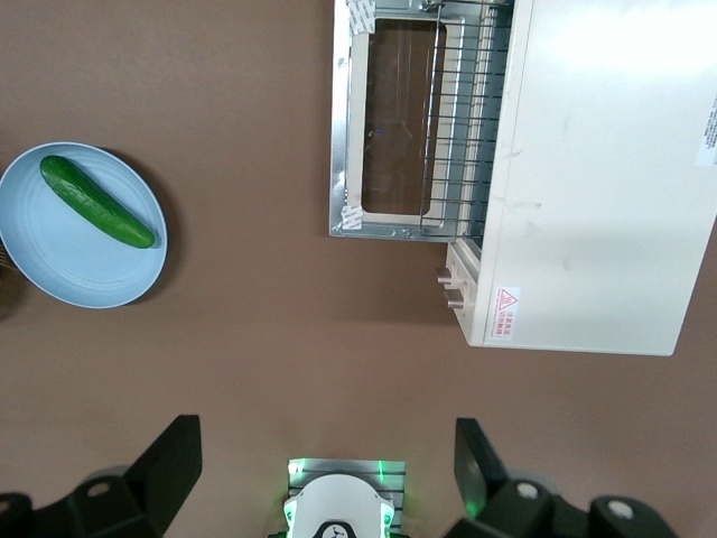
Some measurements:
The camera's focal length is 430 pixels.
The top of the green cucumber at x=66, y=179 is 4cm above the work surface.
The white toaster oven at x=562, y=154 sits 36cm from the camera.
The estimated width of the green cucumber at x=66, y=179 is 4cm.
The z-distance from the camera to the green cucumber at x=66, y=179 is 53cm.
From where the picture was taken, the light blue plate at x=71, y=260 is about 60cm away.
